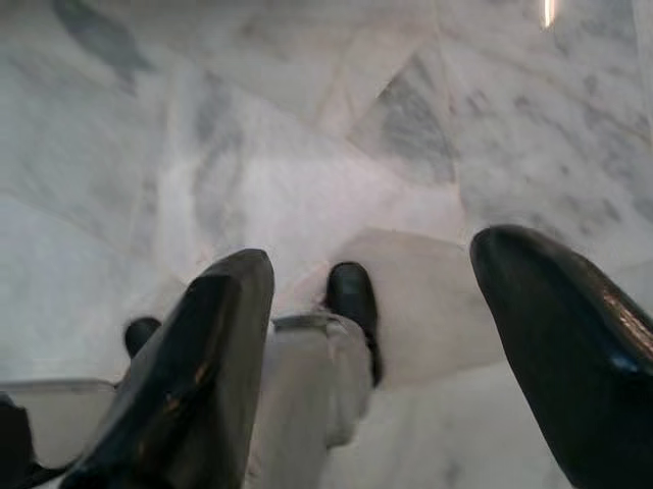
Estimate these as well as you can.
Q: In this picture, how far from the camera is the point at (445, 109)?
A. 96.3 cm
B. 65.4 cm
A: B. 65.4 cm
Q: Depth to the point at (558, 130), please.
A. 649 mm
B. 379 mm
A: A. 649 mm
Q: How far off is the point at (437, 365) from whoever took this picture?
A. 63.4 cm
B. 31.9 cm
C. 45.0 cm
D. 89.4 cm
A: A. 63.4 cm
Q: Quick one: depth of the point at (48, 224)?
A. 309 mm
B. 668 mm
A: B. 668 mm
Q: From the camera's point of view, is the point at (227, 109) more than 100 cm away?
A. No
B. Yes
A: A. No
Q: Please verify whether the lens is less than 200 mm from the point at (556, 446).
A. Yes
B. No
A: A. Yes
